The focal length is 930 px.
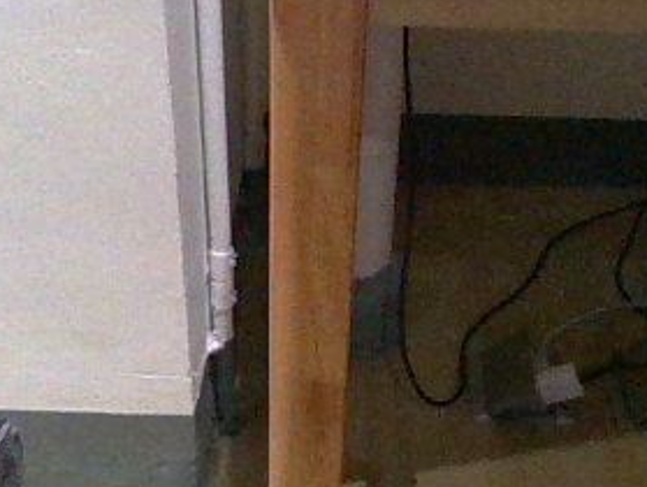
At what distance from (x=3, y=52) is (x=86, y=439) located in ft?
1.21

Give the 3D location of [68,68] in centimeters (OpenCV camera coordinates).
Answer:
(-18.7, -12.8, 67.7)

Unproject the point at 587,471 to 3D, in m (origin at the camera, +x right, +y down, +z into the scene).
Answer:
(0.299, 0.259, 1.046)

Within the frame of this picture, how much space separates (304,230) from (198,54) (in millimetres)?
364

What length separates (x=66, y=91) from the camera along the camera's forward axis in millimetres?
686

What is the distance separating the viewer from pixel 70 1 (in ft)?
2.14

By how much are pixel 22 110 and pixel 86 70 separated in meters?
0.06

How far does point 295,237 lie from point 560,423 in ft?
2.66

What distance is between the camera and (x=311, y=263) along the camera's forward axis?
40.4cm

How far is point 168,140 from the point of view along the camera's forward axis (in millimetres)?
712

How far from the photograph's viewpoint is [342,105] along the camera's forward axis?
0.37 m

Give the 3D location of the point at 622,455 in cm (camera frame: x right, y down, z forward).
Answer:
(34.6, 24.5, 107.0)

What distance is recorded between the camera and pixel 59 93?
0.69 m

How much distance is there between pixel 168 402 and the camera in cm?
82.0

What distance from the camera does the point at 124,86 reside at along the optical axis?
688 millimetres

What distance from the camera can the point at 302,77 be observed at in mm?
359

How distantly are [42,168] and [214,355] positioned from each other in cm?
25.5

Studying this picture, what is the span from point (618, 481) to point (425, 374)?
0.28 meters
